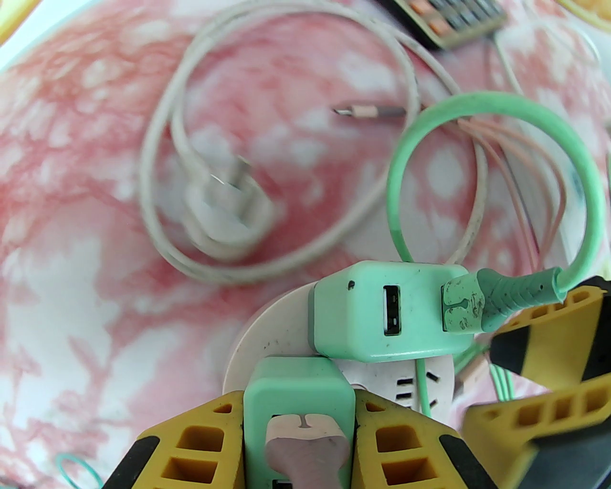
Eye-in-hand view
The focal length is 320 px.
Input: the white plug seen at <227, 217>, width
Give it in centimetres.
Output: About 3.6 centimetres
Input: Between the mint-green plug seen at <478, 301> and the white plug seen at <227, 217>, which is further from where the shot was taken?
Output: The white plug
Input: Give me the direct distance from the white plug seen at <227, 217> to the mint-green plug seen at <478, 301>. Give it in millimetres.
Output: About 93 millimetres
